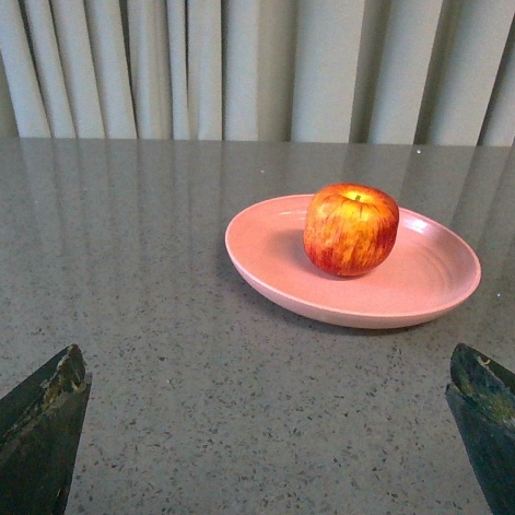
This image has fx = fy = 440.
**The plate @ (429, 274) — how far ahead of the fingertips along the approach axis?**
roughly 218 mm

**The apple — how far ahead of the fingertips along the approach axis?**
roughly 199 mm

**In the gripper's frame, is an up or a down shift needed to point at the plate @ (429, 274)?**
down

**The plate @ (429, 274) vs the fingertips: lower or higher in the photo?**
higher

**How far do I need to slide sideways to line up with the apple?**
right by 83 mm

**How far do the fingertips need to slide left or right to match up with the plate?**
right by 159 mm

